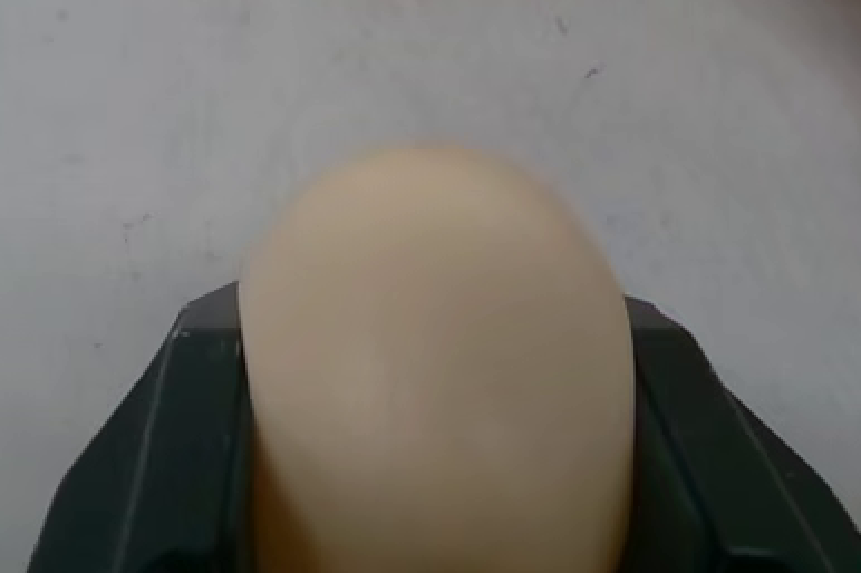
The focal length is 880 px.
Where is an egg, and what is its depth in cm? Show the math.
Pixel: (438, 344)
Endpoints: (257, 433), (633, 408)
Apparent size = sqrt((633 - 257)^2 + (433 - 408)^2) = 377 px
True size ≈ 3.0 cm
Depth = focal length * true size / apparent size = 880 * 3.0 / 377 = 7.0 cm
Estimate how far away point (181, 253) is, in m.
0.109
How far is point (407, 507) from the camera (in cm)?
6.5
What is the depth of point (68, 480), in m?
0.065
